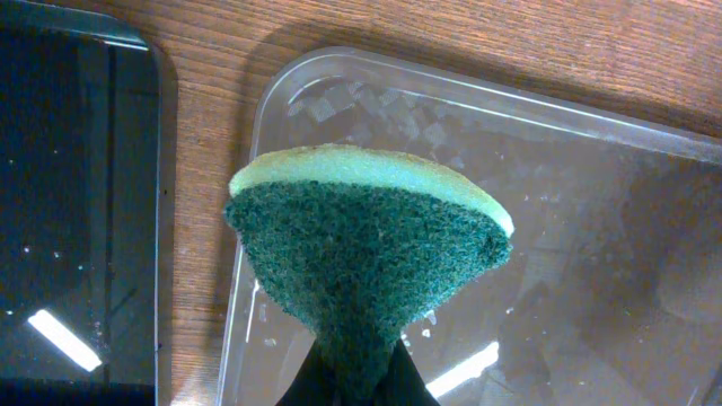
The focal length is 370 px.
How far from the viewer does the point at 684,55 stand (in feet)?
0.767

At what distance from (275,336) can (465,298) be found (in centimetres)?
13.8

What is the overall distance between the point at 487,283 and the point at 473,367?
71 mm

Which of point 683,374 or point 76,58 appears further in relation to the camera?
point 683,374

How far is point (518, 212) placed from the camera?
250 mm

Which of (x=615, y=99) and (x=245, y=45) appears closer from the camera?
(x=245, y=45)

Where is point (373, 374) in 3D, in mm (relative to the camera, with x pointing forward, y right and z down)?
(67, 2, 31)

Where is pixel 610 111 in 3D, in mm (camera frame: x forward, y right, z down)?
(238, 163, -61)

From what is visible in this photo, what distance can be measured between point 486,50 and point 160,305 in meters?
0.266

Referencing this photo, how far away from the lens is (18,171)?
21.2cm

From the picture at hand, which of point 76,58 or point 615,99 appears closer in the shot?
point 76,58

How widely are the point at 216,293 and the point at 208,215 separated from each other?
55 mm

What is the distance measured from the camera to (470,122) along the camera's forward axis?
0.230 meters

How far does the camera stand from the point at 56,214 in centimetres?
22.0

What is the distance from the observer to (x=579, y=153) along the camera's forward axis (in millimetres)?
243

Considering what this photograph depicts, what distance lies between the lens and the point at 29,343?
0.240 metres

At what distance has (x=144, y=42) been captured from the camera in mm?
198

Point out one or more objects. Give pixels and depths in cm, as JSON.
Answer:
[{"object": "black tray", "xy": [56, 340], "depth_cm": 24.2}, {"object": "green sponge", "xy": [367, 248], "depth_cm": 7.0}]
